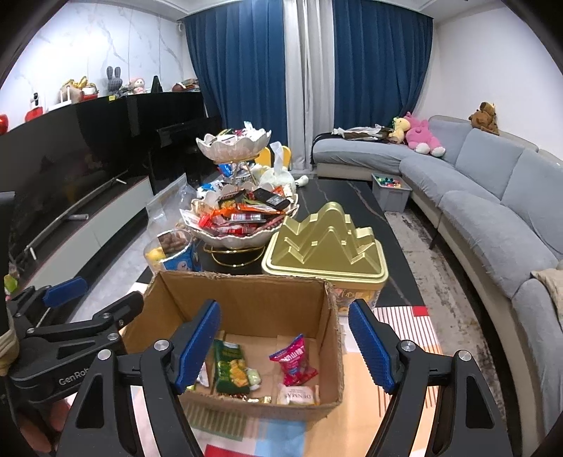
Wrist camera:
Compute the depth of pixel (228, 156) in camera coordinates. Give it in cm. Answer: Approx. 47.7 cm
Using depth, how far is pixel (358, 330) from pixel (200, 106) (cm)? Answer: Approx. 291.7 cm
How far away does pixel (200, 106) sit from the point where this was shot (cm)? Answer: Approx. 217.4 cm
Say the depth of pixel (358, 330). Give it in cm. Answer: Approx. 10.8 cm
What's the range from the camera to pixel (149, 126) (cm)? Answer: Approx. 142.7 cm
